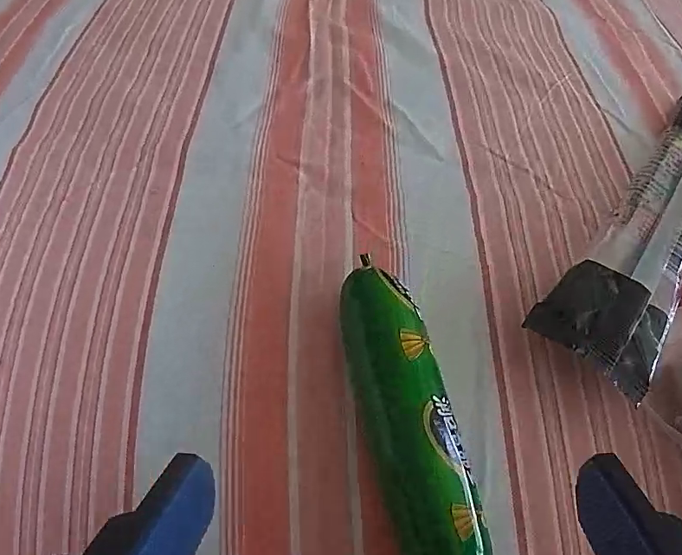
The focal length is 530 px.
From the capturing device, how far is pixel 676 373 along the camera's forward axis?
0.152 m

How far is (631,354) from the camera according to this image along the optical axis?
0.463 ft

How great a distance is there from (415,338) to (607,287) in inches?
2.57

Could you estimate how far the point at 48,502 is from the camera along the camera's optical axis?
126 mm

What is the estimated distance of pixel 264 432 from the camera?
0.469ft

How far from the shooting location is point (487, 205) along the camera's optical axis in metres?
0.194

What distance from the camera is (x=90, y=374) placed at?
14.8cm

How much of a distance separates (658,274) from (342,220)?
0.110m

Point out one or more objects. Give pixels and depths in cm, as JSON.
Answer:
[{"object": "dark packet", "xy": [641, 259], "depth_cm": 15.9}, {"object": "green sausage-shaped snack", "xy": [416, 445], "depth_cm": 12.3}]

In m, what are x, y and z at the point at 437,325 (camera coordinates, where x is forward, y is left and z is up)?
(0.164, -0.030, -0.015)

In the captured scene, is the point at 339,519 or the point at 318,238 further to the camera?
the point at 318,238

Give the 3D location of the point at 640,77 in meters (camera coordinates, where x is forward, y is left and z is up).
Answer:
(0.261, -0.172, 0.121)

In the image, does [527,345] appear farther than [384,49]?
No

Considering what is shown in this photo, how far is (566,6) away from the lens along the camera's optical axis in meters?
0.298

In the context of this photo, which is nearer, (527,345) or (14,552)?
(14,552)

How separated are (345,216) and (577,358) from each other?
0.303 ft

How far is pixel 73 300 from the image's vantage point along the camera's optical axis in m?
0.160

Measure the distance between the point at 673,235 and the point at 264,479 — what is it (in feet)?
0.535
